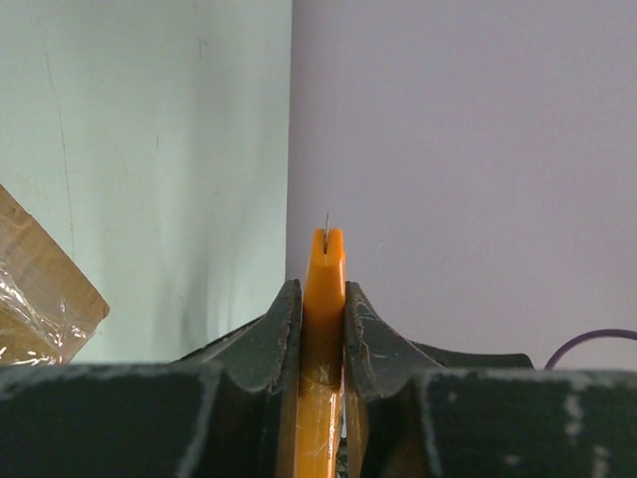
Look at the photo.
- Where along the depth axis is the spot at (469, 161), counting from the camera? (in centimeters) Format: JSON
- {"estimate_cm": 70.2}
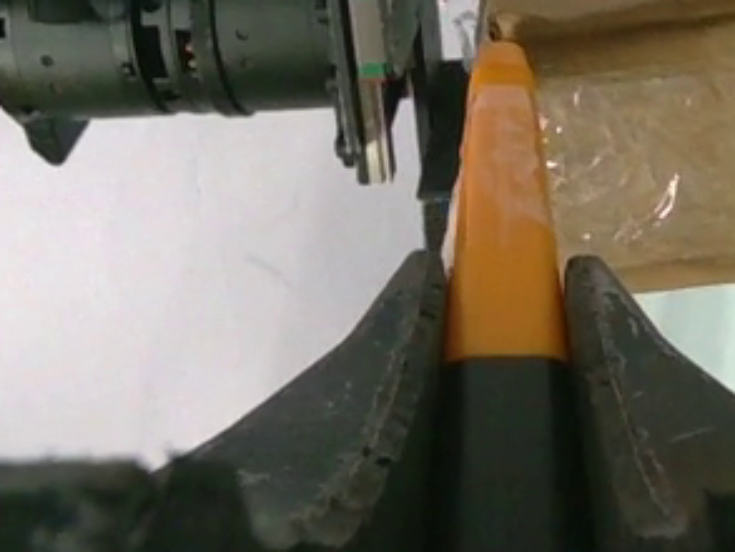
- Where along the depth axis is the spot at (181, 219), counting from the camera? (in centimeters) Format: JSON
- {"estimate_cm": 84.5}
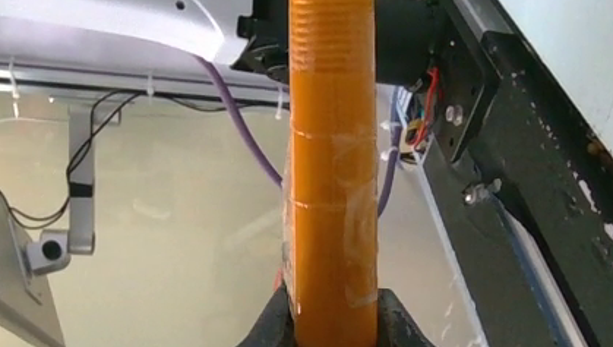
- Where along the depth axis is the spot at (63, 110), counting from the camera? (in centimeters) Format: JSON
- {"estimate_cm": 82.5}
